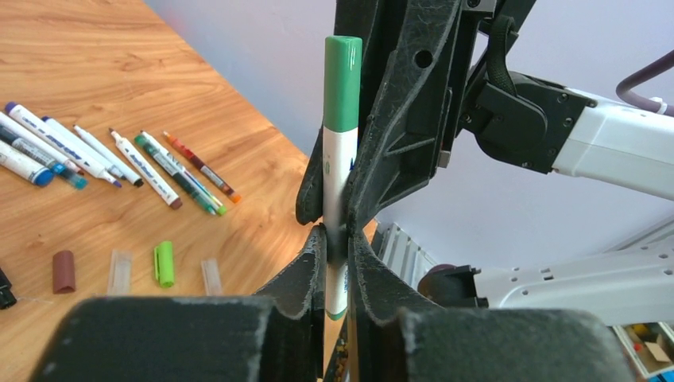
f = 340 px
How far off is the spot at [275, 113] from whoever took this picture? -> About 65.6cm.
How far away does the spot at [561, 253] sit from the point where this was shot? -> Around 62.3cm.
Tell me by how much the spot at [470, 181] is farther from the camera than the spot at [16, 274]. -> About 38.7cm.
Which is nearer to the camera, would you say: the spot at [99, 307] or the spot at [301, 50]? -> The spot at [99, 307], by the look of it.
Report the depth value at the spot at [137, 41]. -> The camera is 49.8cm from the spot at [137, 41].
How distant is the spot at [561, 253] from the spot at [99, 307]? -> My estimate is 73.2cm.
